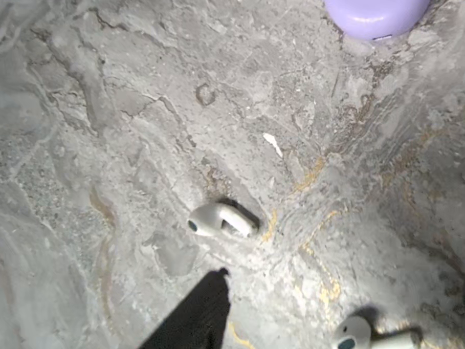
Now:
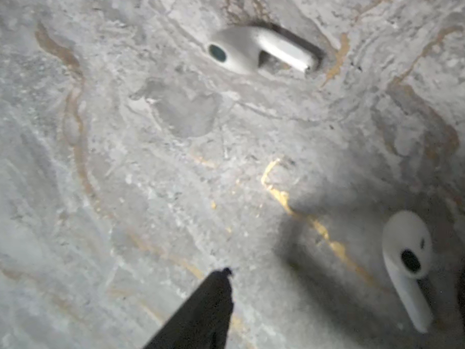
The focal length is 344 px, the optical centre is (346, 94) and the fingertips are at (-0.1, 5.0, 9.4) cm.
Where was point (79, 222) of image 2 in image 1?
[97, 338]
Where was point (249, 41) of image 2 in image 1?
[215, 214]
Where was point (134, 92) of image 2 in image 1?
[145, 241]
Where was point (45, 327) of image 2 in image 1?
out of view
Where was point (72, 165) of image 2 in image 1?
[98, 292]
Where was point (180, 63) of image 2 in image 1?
[176, 222]
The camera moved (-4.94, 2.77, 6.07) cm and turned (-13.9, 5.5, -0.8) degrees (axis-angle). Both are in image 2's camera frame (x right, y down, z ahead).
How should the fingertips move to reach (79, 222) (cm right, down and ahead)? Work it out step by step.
Match in image 1: (97, 338)
Lens distortion: small, but non-square pixels can throw off triangulation
Estimated depth ≈ 13.5 cm
Right of the camera ≈ -10.5 cm
Down from the camera ≈ 4.7 cm
From the fingertips = (right, down, depth) − fingertips = (-10.5, 4.7, 13.5) − (-0.1, 5.0, 9.4) = (-10.4, -0.3, 4.1) cm
Between the fingers? no
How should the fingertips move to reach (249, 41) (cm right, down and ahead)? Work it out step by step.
Match in image 1: (215, 214)
Lens distortion: small, but non-square pixels can throw off triangulation
Estimated depth ≈ 10.4 cm
Right of the camera = (x − centre x) × depth ÷ focal length = (249 − 346) × 10.4 ÷ 344 = -2.9 cm
Down from the camera = (y − centre y) × depth ÷ focal length = (41 − 94) × 10.4 ÷ 344 = -1.6 cm
From the fingertips = (right, down, depth) − fingertips = (-2.9, -1.6, 10.4) − (-0.1, 5.0, 9.4) = (-2.8, -6.6, 1.0) cm
Between the fingers? no
